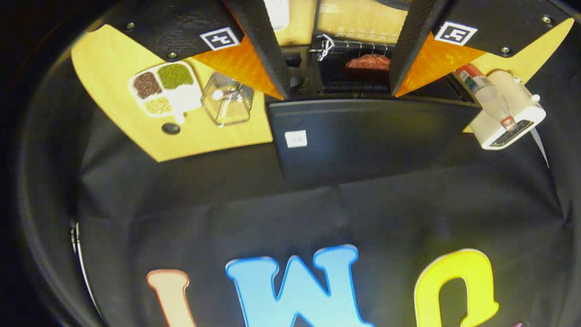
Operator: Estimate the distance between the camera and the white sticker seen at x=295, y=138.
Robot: 33.3 centimetres
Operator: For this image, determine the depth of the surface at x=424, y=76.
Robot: 10.3 centimetres
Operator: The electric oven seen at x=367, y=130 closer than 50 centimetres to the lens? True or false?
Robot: True
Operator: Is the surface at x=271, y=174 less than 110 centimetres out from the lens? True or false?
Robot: True
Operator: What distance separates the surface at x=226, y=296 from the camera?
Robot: 45.7 centimetres
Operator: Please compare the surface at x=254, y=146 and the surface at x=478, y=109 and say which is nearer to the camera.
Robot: The surface at x=478, y=109
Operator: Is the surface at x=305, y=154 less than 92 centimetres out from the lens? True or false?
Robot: True
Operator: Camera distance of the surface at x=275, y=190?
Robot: 57.2 centimetres
